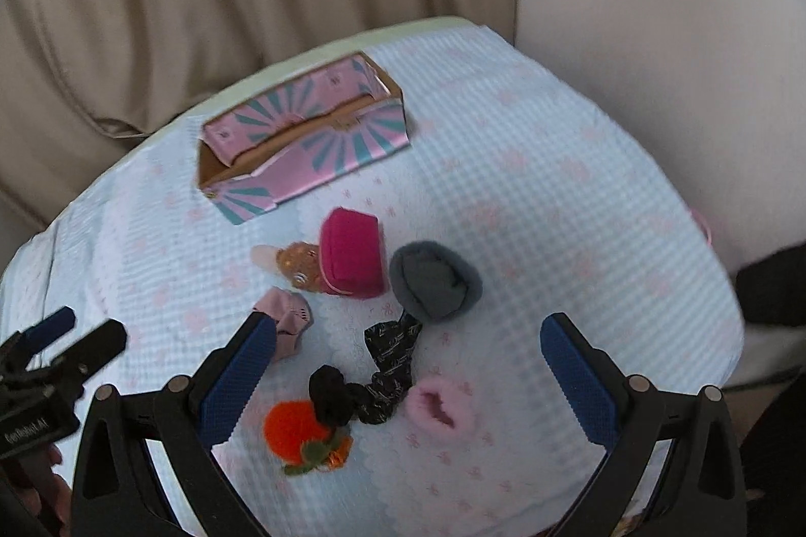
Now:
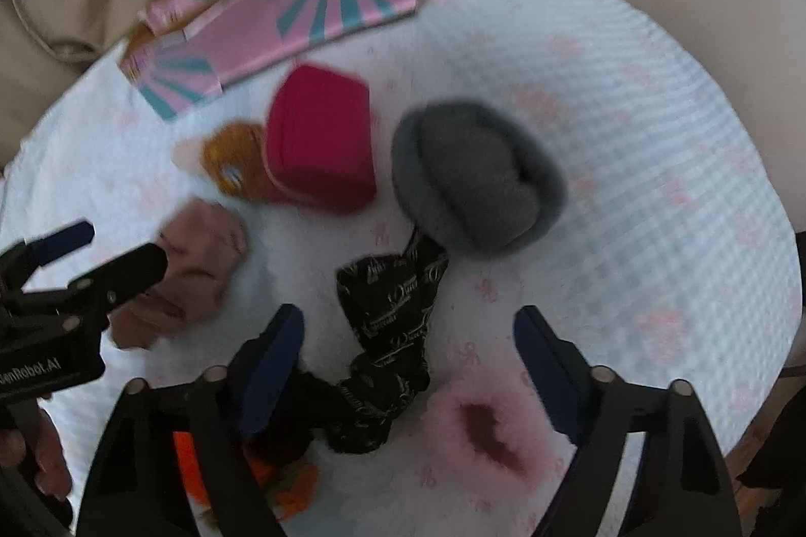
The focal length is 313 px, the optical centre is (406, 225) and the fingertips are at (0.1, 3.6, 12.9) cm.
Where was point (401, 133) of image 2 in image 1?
[393, 263]
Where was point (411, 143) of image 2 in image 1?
[398, 270]
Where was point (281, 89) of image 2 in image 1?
[326, 225]
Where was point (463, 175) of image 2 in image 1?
[423, 285]
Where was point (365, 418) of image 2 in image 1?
[379, 402]
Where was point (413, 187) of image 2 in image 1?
[400, 291]
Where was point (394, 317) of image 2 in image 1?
[392, 352]
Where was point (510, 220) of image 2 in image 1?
[447, 306]
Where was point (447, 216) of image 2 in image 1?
[416, 305]
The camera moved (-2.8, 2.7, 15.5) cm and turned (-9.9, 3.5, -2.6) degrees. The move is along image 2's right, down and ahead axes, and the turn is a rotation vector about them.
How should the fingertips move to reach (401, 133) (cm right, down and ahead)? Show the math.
Same point in image 1: (393, 263)
Lens distortion: small
With the camera's turn undone = (393, 263) rotated by (9.9, -3.5, 2.6) degrees = (373, 208)
Parallax in y = 208 - 133 = 75 px
Pixels from centre = 208 - 225 = -17 px
Depth = (focal length * move down - pixels from centre * move ahead) / parallax = (313 * 2.7 - (-17) * 15.5) / 75 = (845.1 - (-263.5)) / 75 = 1108.6 / 75 = 14.8 cm
Right of the camera: about -0.2 cm
Down from the camera: about -4.5 cm
From the fingertips = (right, down, depth) - fingertips = (-0.2, -4.5, 14.8) - (0.1, 3.6, 12.9) = (-0.3, -8.1, 1.9) cm
Would closing now pinch that exact spot? no
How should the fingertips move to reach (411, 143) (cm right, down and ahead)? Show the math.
Same point in image 1: (398, 270)
Lens distortion: small
With the camera's turn undone = (398, 270) rotated by (9.9, -3.5, 2.6) degrees = (378, 215)
Parallax in y = 215 - 143 = 72 px
Pixels from centre = 215 - 225 = -10 px
Depth = (focal length * move down - pixels from centre * move ahead) / parallax = (313 * 2.7 - (-10) * 15.5) / 72 = (845.1 - (-155)) / 72 = 1000.1 / 72 = 13.9 cm
Right of the camera = (x - centre x) * depth / focal length = (411 - 406) * 13.9 / 313 = 0.2 cm
Down from the camera = (y - centre y) * depth / focal length = (143 - 225) * 13.9 / 313 = -3.6 cm
From the fingertips = (right, down, depth) - fingertips = (0.2, -3.6, 13.9) - (0.1, 3.6, 12.9) = (0.1, -7.2, 1.0) cm
Would closing now pinch that exact spot? no
